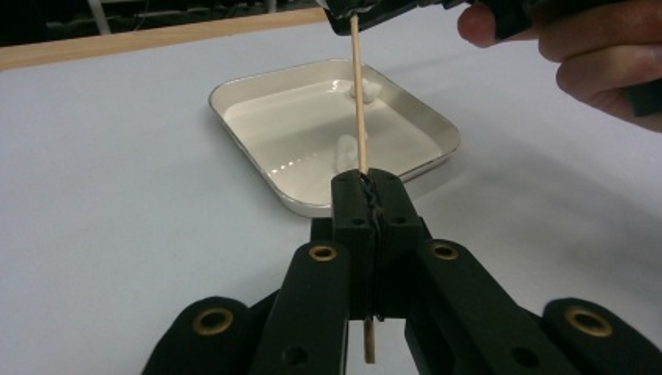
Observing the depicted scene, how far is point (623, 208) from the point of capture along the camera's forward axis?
0.793 feet

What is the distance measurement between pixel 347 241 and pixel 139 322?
0.131 m

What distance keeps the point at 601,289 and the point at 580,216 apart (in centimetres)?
5.7

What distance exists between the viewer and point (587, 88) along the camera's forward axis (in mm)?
143

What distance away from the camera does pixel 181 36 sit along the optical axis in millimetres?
405

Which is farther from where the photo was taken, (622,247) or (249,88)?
(249,88)

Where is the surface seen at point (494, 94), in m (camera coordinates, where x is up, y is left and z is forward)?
(0.093, -0.163, 0.338)

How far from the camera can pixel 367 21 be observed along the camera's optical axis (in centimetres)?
15.0

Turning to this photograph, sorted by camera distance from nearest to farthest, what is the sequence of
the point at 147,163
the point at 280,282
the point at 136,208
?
the point at 280,282, the point at 136,208, the point at 147,163

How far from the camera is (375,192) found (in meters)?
0.091

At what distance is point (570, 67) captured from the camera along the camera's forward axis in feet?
0.483

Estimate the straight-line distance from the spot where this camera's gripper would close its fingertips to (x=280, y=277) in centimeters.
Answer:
8.4

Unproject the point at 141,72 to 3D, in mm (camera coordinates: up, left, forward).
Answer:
(104, 171, 304)

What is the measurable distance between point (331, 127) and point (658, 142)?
30.1cm

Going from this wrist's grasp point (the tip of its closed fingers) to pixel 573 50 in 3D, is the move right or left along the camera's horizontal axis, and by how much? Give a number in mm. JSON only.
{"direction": "right", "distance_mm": 95}

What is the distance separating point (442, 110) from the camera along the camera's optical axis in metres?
0.308

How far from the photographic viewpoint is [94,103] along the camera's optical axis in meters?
0.266

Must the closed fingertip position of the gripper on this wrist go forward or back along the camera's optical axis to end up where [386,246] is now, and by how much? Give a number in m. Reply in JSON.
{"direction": "back", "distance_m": 0.037}

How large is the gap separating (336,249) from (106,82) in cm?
30.7

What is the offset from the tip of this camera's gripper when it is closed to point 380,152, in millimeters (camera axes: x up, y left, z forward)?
(34, -27, 142)

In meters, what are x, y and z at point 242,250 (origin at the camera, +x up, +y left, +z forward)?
(-0.035, 0.049, 0.187)

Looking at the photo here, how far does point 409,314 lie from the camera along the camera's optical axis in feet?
0.262

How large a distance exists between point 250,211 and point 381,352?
10.7 centimetres

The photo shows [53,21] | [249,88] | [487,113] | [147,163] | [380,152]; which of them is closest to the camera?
[147,163]

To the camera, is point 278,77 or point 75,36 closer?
point 278,77

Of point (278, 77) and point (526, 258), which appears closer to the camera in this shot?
point (526, 258)

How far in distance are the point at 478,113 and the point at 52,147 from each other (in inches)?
13.32
